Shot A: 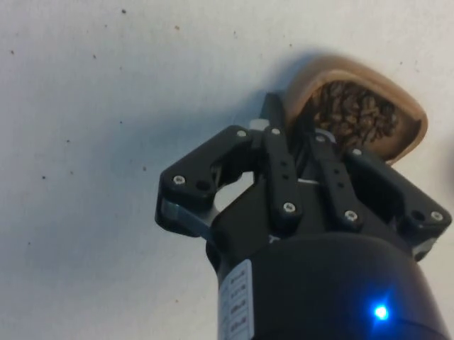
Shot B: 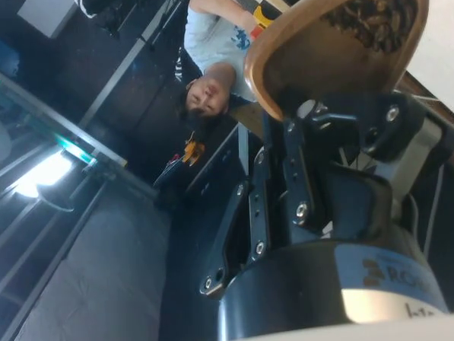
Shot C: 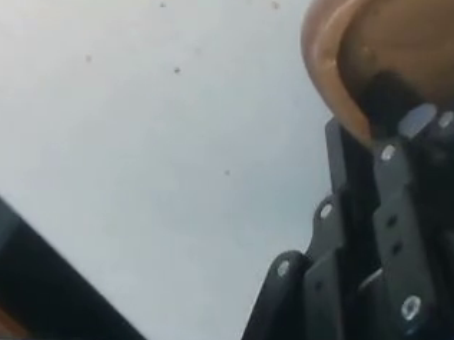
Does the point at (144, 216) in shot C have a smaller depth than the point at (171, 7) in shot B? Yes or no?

yes

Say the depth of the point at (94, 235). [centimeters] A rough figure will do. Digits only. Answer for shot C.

54

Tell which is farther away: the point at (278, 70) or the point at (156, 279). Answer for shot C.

point at (156, 279)

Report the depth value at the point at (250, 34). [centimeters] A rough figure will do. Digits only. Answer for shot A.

24

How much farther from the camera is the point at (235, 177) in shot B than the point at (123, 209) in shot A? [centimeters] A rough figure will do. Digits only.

371

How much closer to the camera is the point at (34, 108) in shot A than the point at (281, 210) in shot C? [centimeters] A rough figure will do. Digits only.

20

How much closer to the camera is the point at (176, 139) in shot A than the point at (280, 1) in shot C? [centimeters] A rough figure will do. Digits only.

7

